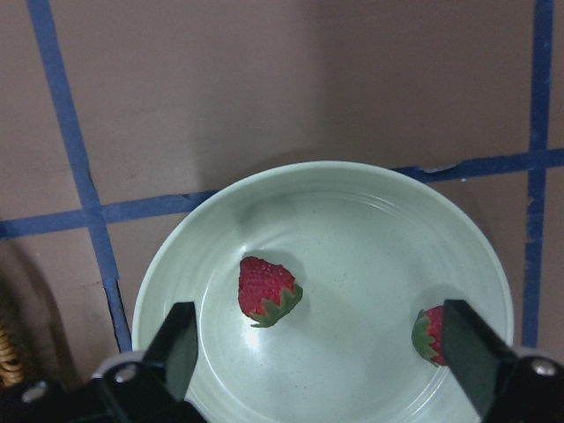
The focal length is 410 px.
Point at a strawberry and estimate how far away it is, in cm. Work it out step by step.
Position in the image: (269, 293)
Opposite edges: (242, 259), (283, 315)
Apparent size = sqrt((283 - 242)^2 + (315 - 259)^2) = 69 px
Physical size ≈ 3.6 cm
Depth = focal length * physical size / apparent size = 410 * 3.6 / 69 = 21.4 cm
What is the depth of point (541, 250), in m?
0.230
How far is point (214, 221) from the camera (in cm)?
20.1
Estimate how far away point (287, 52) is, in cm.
19.8
